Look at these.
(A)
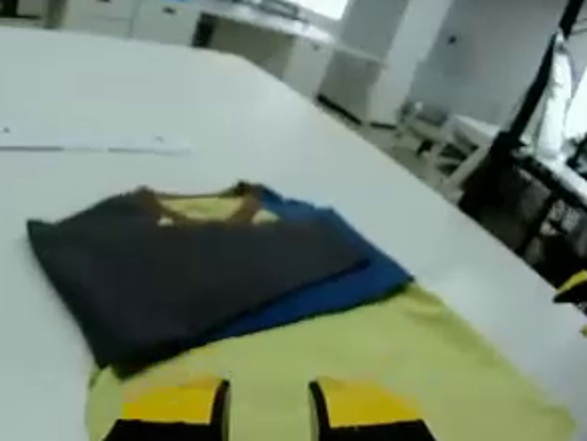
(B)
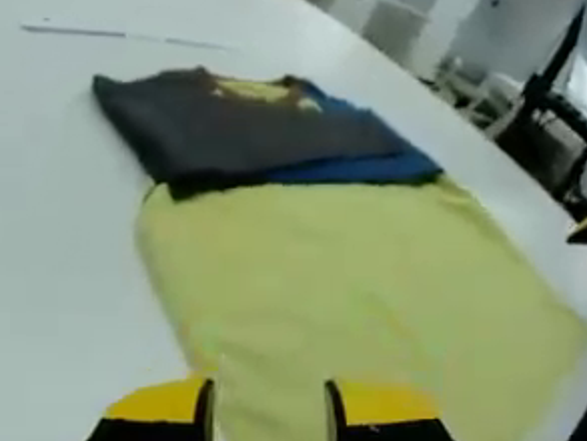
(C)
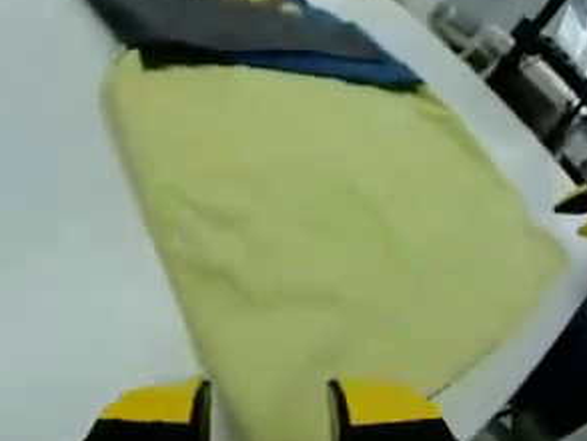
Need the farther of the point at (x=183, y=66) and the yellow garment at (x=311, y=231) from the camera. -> the point at (x=183, y=66)
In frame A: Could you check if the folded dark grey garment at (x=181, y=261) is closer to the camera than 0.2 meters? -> no
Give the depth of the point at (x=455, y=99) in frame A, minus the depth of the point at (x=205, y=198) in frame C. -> 4.13 meters
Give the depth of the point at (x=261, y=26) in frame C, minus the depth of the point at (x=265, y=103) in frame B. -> -0.07 meters
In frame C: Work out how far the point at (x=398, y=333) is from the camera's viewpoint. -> 0.20 meters
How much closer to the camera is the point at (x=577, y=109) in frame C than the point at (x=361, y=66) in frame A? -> 2.39 meters
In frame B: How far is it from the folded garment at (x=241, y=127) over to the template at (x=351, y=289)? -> 0.17 meters
